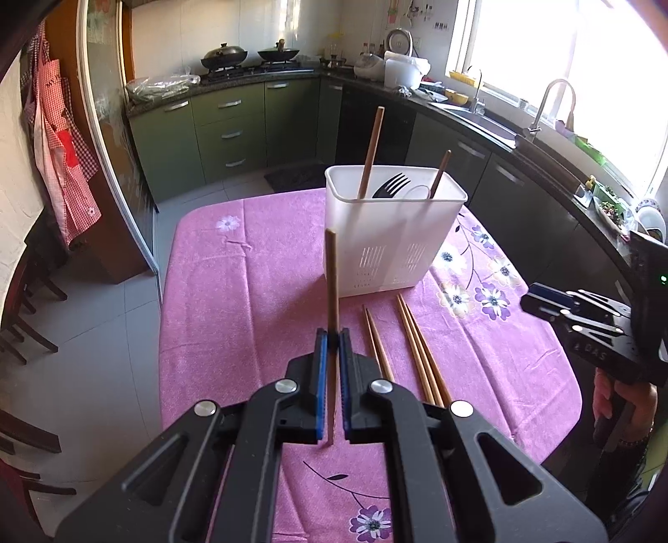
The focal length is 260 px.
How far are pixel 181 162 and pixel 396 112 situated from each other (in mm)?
1341

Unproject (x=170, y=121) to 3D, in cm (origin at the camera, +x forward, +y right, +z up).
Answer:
(111.0, -96.4, 91.3)

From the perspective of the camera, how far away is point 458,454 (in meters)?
0.050

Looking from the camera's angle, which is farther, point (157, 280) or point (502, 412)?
point (157, 280)

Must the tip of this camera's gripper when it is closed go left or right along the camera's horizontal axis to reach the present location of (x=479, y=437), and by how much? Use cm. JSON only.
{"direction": "right", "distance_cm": 4.2}

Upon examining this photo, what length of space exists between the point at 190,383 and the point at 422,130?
118.5cm

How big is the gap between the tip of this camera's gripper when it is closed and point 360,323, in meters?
0.189

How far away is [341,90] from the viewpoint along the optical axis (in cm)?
128.0

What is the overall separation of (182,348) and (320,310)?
7.26 inches

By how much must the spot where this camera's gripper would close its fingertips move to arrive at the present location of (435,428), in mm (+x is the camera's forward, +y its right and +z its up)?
(-66, 32, -13)

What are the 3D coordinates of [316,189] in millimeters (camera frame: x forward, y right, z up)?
(491, -30, 167)

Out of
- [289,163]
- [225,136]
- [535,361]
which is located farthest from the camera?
[289,163]

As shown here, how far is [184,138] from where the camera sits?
1252 mm

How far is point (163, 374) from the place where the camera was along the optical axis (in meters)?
0.244

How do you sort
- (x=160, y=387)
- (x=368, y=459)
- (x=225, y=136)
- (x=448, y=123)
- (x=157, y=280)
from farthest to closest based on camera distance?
(x=225, y=136)
(x=157, y=280)
(x=448, y=123)
(x=160, y=387)
(x=368, y=459)

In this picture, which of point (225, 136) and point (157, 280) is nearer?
point (157, 280)

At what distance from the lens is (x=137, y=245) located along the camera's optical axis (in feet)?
3.287

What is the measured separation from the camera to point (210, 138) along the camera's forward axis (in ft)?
4.451

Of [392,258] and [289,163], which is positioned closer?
[392,258]

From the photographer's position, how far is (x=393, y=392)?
7.5 centimetres

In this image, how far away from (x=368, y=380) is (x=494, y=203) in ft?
3.245

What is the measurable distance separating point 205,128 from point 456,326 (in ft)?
5.521

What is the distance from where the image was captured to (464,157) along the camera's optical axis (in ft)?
2.747

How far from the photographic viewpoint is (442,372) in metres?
0.277

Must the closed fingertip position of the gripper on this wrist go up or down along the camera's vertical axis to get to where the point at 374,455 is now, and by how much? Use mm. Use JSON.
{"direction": "down", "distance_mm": 153}

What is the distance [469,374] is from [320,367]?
0.275 meters

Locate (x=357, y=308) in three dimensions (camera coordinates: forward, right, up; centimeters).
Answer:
(32.9, 3.4, -4.5)
